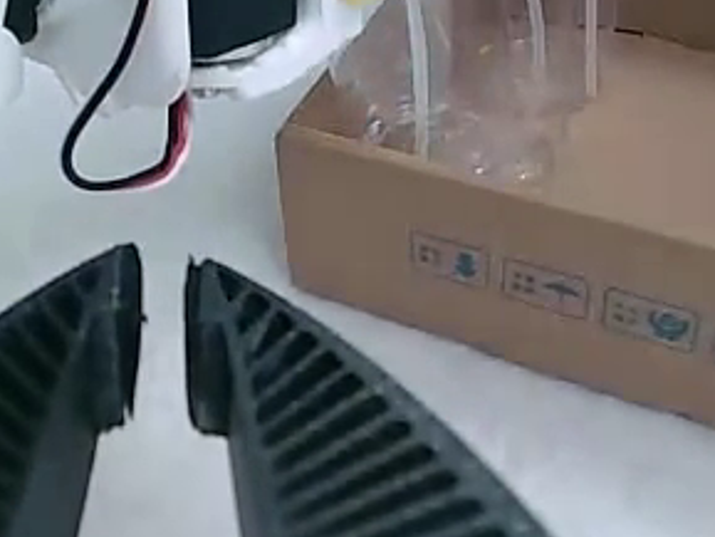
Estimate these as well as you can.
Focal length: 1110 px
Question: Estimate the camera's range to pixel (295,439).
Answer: The camera is 10.3 cm from pixel (295,439).

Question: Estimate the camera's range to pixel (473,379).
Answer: The camera is 28.1 cm from pixel (473,379).

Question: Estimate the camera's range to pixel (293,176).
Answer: The camera is 26.6 cm from pixel (293,176).

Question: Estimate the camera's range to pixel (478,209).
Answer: The camera is 24.4 cm from pixel (478,209).

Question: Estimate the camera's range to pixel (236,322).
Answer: The camera is 12.2 cm from pixel (236,322).

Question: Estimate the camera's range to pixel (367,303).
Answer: The camera is 28.3 cm from pixel (367,303).

